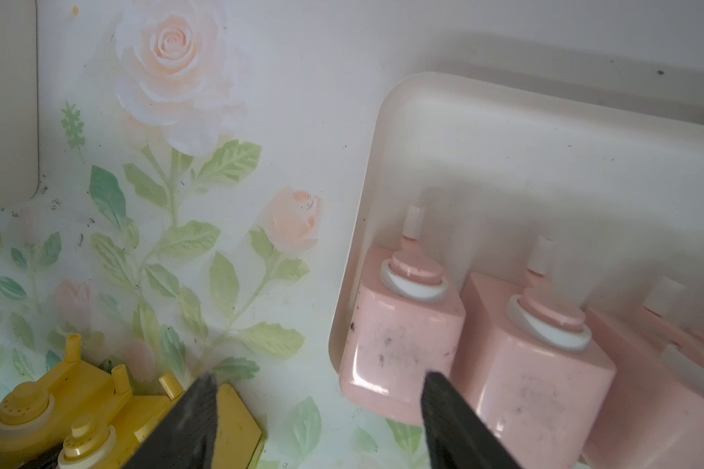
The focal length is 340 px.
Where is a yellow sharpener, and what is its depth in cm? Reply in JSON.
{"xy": [29, 424], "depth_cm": 23.8}
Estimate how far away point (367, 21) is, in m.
0.222
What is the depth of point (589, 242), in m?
0.212
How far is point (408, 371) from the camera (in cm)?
16.7
